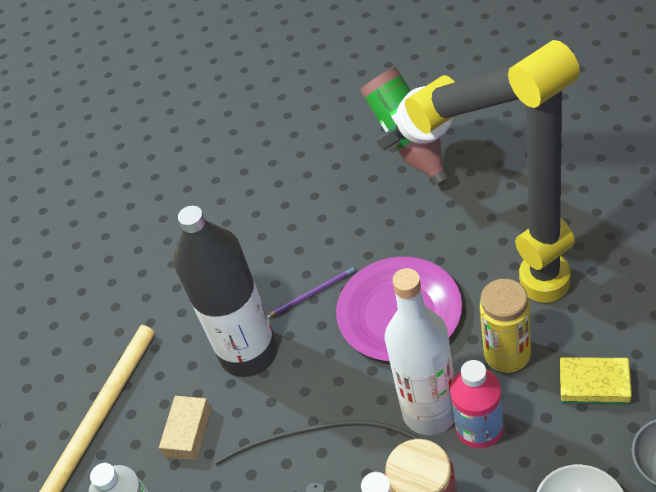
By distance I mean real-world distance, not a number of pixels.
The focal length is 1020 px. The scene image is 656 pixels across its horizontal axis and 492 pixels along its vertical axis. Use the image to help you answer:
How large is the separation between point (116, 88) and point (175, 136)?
18.8 cm

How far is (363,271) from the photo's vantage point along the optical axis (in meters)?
1.513

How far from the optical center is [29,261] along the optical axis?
5.449 ft

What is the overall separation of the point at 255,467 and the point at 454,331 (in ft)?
1.101

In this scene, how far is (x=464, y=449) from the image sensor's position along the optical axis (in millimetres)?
1331

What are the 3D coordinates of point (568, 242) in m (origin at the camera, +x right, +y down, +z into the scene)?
(0.323, -0.005, 1.376)

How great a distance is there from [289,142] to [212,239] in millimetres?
501

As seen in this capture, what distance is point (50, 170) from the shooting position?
1.783 metres

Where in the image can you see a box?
(185, 428)

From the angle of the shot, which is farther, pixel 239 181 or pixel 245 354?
pixel 239 181

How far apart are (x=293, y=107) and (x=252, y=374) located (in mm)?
535

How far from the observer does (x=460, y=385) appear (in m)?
1.253

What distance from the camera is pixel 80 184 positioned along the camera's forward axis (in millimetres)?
1750

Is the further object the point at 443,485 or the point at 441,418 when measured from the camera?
the point at 441,418

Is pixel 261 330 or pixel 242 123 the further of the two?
pixel 242 123

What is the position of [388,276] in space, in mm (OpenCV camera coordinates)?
(89, 45, 1510)

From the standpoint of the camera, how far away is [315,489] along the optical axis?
132.8 cm

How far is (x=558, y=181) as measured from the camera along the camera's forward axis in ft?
4.188
